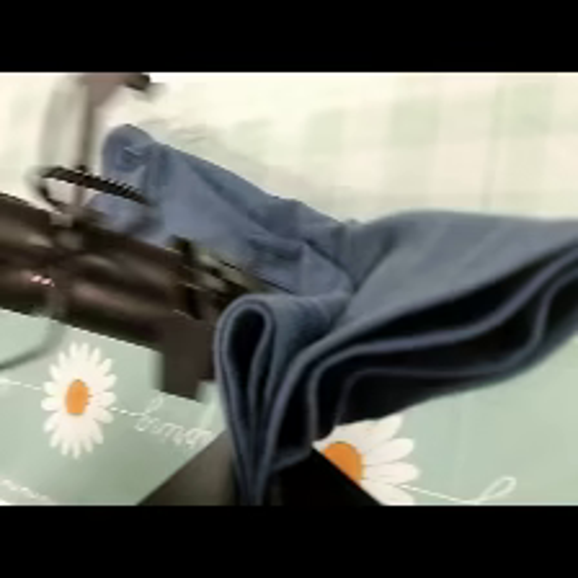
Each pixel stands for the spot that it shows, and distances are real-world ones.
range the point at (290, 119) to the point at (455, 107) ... 14.4 centimeters
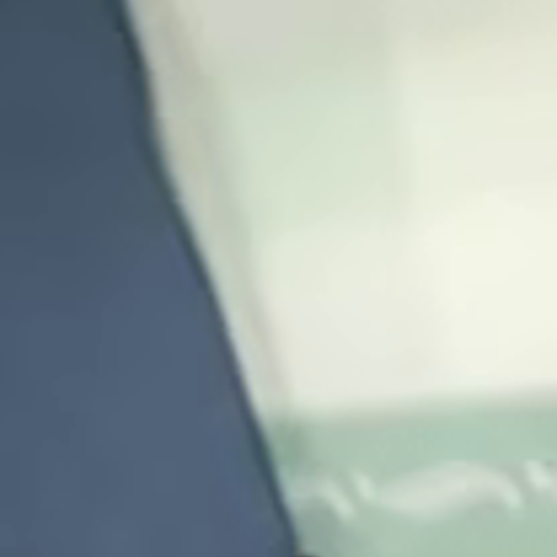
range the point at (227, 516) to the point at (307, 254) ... 6.7 centimeters
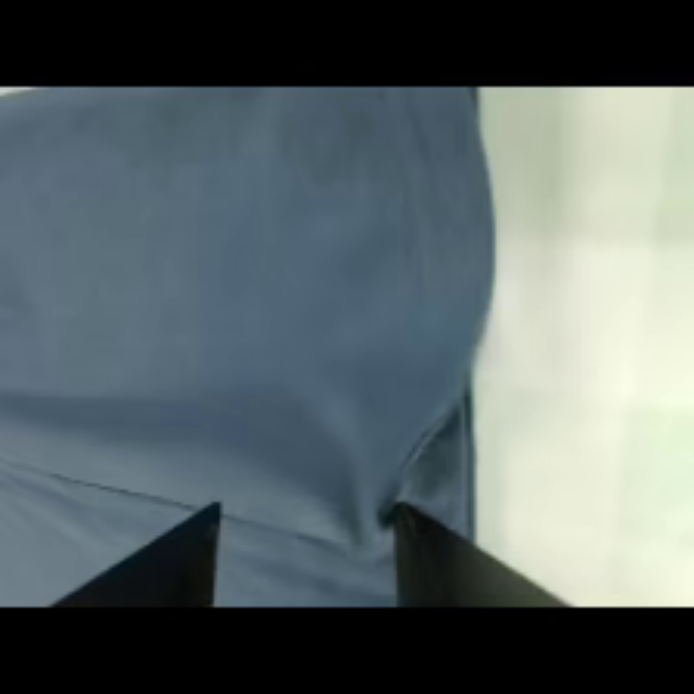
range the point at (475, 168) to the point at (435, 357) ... 5.5 centimeters
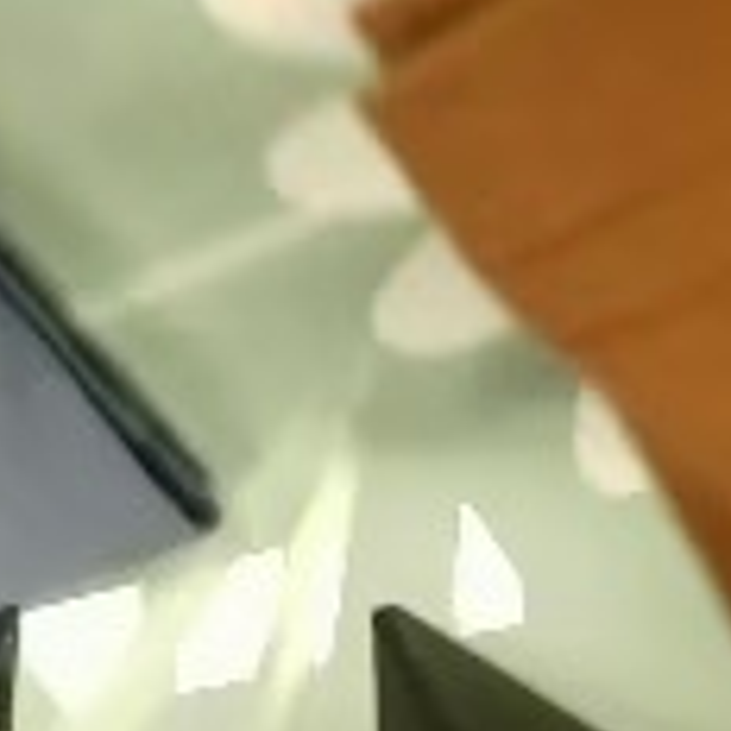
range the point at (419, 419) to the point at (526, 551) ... 2.4 centimeters
